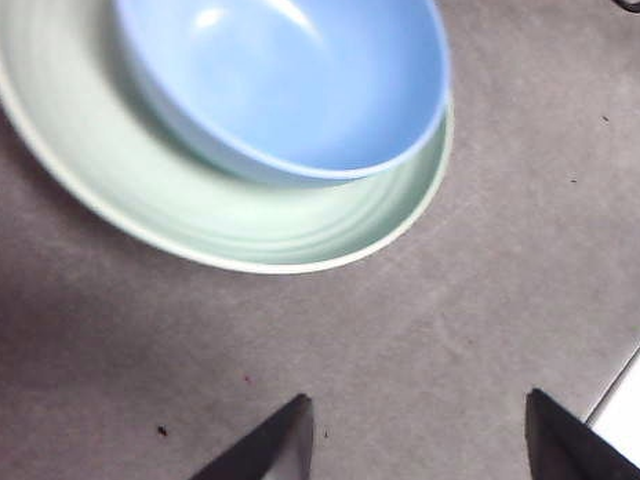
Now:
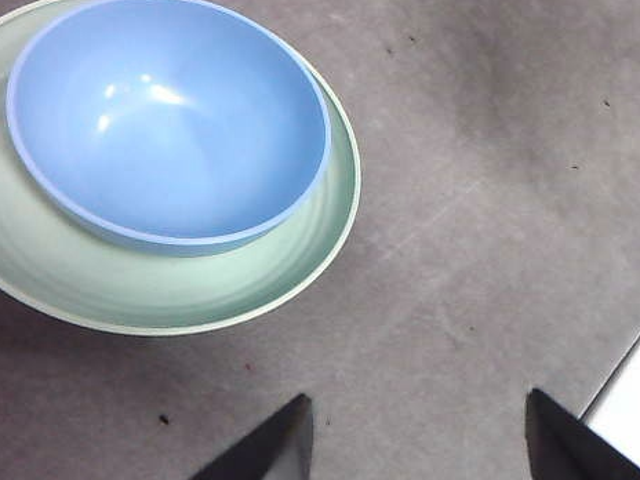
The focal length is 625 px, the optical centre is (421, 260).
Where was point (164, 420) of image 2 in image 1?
[163, 431]
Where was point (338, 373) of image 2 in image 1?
[337, 385]
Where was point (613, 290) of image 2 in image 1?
[611, 304]
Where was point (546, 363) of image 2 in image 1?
[544, 376]
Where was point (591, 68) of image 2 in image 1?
[590, 83]
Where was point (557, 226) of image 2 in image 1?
[556, 240]
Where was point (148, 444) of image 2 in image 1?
[146, 456]
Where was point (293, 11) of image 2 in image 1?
hidden
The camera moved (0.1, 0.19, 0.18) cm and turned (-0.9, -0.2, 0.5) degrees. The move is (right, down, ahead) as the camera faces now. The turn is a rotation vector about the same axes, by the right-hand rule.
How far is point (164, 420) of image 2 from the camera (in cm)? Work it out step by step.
In image 1: (163, 431)
Lens distortion: small
Corrected for the turn = (163, 431) rotated by (0.9, 0.2, -0.5) degrees = (168, 422)
Disparity in x = 168 - 164 = 4 px, too small to triangulate
Depth by eye ~ 28.7 cm
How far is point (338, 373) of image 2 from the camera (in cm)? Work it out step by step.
In image 1: (337, 385)
Lens distortion: small
Corrected for the turn = (337, 385) rotated by (0.9, 0.2, -0.5) degrees = (341, 375)
Disparity in x = 341 - 338 = 3 px, too small to triangulate
Depth by eye ~ 32.4 cm
